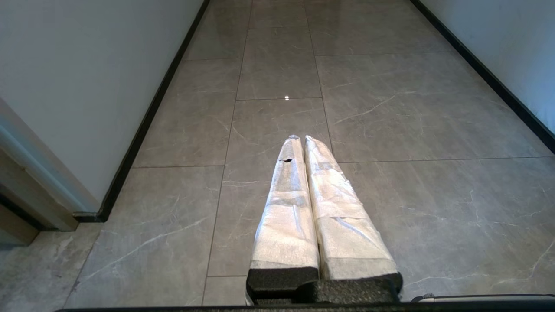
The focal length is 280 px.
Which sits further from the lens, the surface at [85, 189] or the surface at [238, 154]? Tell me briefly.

The surface at [238, 154], I'd say.

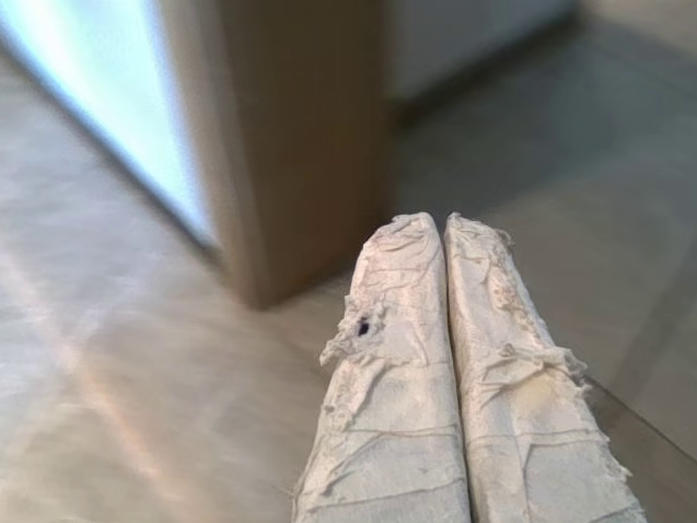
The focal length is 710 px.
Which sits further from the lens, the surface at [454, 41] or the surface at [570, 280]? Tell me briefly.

The surface at [454, 41], I'd say.

